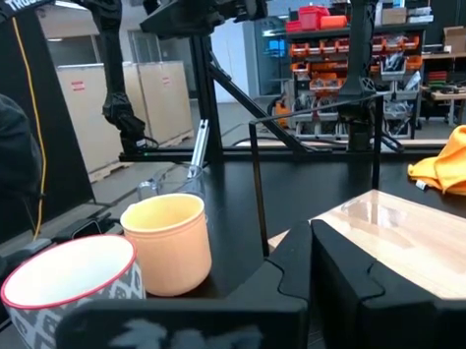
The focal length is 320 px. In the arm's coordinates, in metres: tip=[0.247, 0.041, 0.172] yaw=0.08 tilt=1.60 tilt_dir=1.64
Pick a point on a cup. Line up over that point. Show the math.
Cup: at (85, 270)
Going straight down, the gripper lands: below the picture
Gap right in the picture ≈ -0.166 m
Gap up in the picture ≈ 0.110 m
Picture right, in the arm's axes = (cos(yaw), sin(yaw)) = (cos(0.08), sin(0.08)) = (0.997, 0.080)
Picture up, in the arm's axes = (-sin(yaw), cos(yaw)) = (-0.080, 0.997)
Move = gap right × picture right + gap up × picture up = -0.166 × (0.997, 0.080) + 0.110 × (-0.080, 0.997) = (-0.174, 0.096) m
Target = tip + move = (0.247, 0.041) + (-0.174, 0.096) = (0.073, 0.137) m
Distance to move = √((-0.174)² + 0.096²) = 0.199 m
Lined up already (within 0.02 m)? 0.199 ≥ 0.02, so no
